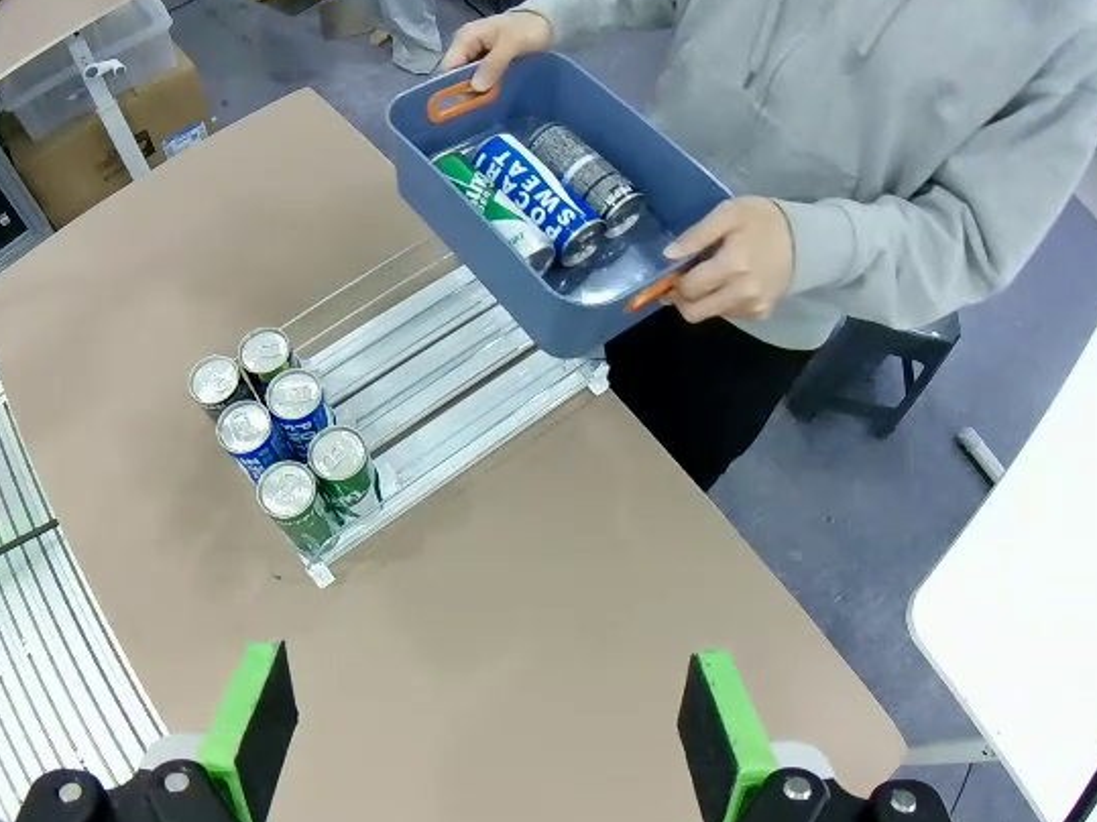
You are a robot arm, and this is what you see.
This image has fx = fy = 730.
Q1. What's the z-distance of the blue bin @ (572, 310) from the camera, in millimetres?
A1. 513 mm

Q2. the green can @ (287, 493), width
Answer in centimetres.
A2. 4.6 cm

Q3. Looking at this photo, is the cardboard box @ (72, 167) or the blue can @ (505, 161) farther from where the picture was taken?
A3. the cardboard box

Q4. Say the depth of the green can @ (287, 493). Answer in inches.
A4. 24.0 in

